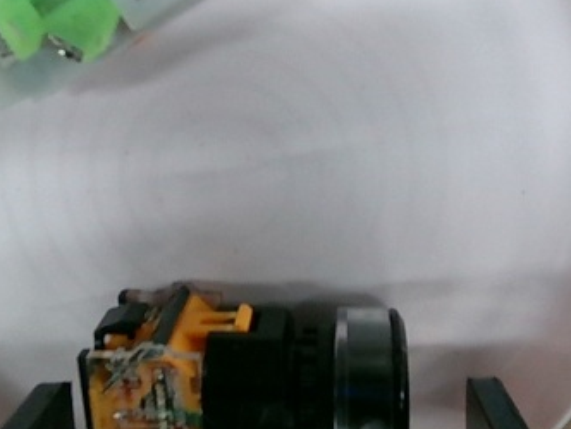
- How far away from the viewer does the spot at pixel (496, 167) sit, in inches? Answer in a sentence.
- Looking through the camera, the spot at pixel (496, 167) is about 5.9 in away.
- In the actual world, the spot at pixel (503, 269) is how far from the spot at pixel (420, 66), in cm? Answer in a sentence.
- The Euclidean distance from the spot at pixel (503, 269) to the spot at pixel (420, 66) measures 5.2 cm.
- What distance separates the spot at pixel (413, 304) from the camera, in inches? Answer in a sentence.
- The range from the camera to the spot at pixel (413, 304) is 6.4 in.
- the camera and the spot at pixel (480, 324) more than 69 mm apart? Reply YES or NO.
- YES.
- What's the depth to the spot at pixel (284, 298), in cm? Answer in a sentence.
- The camera is separated from the spot at pixel (284, 298) by 16.3 cm.
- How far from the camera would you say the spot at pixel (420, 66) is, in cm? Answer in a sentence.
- The spot at pixel (420, 66) sits 14.2 cm from the camera.
